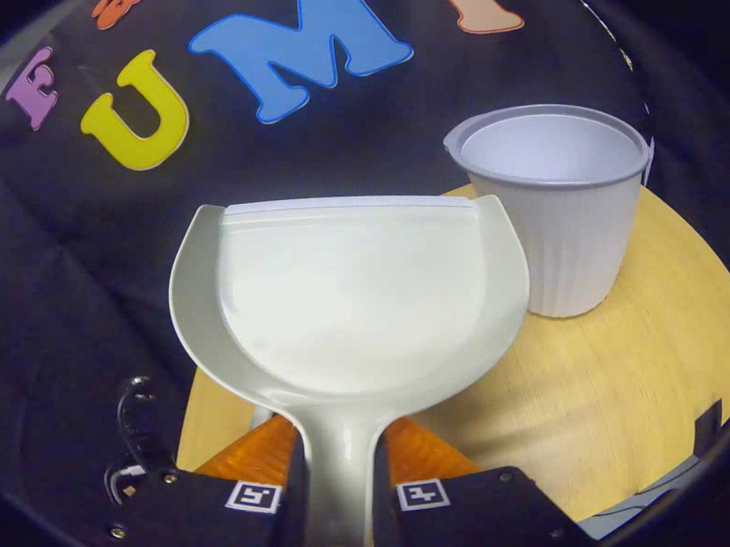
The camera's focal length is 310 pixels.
Looking through the camera, pixel (213, 308) is about 6.3 inches away.
The distance between the camera and pixel (370, 96) comes out to 19.6 inches.
When pixel (422, 288) and pixel (299, 391) are compared by camera distance, the farther is pixel (422, 288).
Of the two, pixel (396, 374) and pixel (456, 439), the farther is pixel (456, 439).
The distance between the camera and pixel (193, 252) comes out to 6.3 inches.
